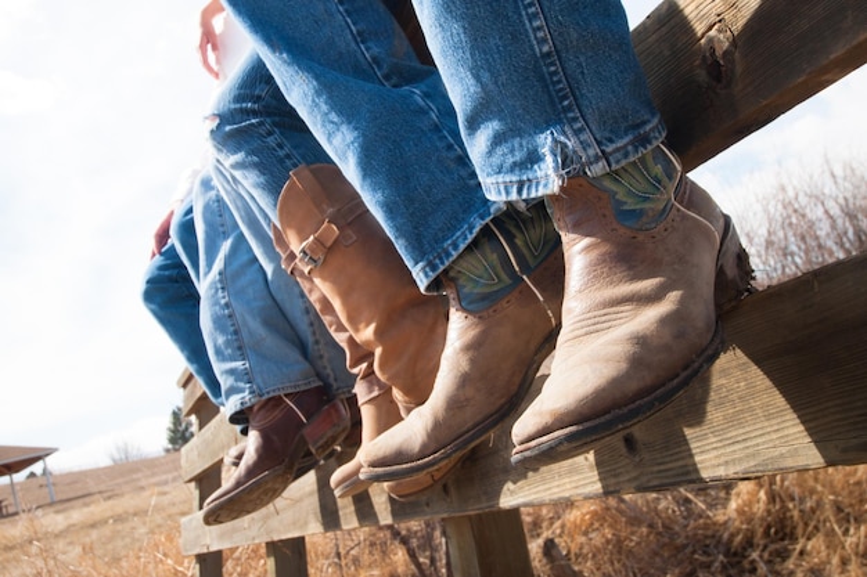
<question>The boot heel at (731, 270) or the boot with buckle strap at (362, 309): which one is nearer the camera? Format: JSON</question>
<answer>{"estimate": "boot heel"}</answer>
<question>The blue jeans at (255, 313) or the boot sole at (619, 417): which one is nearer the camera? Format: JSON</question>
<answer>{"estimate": "boot sole"}</answer>
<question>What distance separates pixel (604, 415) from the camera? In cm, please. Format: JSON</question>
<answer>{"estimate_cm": 80.7}</answer>
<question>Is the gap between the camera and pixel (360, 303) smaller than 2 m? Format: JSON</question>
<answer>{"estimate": true}</answer>
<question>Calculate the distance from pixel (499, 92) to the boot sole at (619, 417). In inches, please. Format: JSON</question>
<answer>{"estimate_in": 11.6}</answer>
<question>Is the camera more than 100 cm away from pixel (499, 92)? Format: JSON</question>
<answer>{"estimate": false}</answer>
